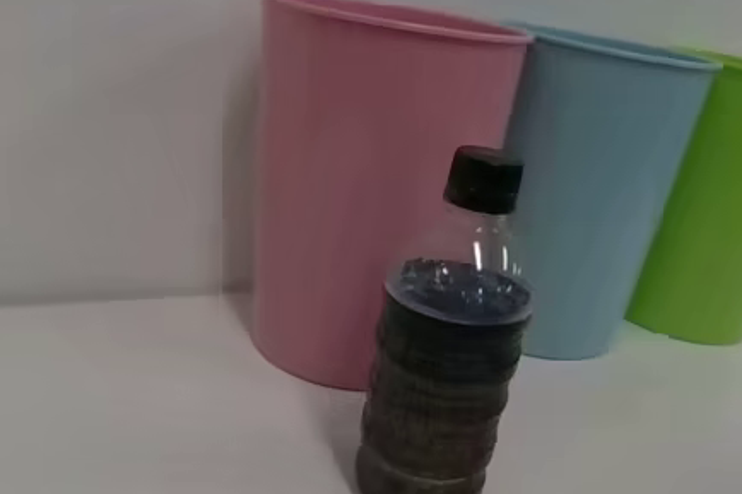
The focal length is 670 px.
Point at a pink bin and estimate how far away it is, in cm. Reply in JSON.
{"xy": [358, 134], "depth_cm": 35.7}
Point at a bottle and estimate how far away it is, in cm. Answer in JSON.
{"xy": [448, 339], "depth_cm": 28.2}
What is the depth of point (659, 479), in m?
0.400
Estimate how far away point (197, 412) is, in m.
0.394
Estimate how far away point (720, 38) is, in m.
0.611
